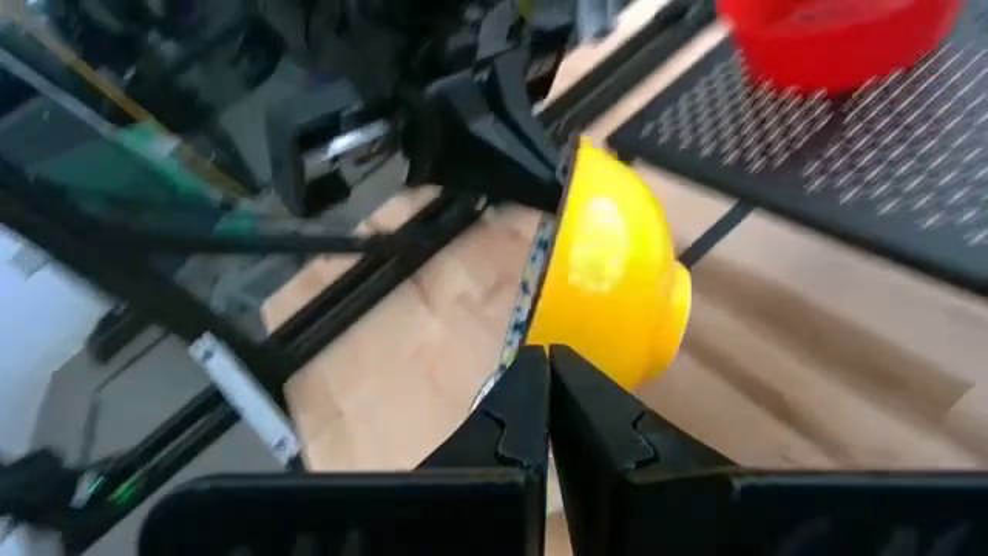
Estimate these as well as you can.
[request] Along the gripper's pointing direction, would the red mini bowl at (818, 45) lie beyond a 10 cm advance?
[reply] Yep.
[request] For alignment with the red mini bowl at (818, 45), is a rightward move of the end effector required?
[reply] Yep.
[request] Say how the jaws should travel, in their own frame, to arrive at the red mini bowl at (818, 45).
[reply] 14.6 cm to the right / 7.9 cm up / 17.8 cm forward.
